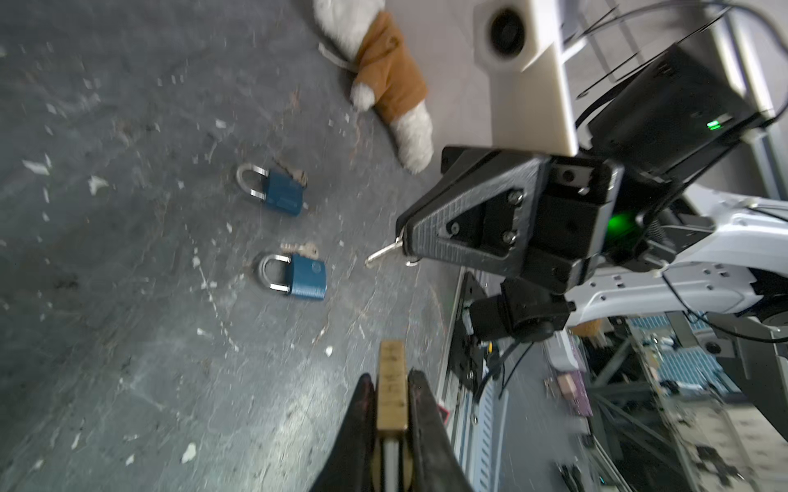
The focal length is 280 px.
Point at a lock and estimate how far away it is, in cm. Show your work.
Pixel: (280, 195)
Edge pixels: (263, 201), (277, 171)
Apparent size = √((277 − 263)² + (201 − 171)²) = 33 px
Physical size ≈ 3.3 cm
Distance from the camera = focal length × physical size / apparent size = 280 × 3.3 / 33 = 28.0 cm
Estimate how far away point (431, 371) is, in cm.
35.1
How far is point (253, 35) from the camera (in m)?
0.35
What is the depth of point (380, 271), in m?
0.35
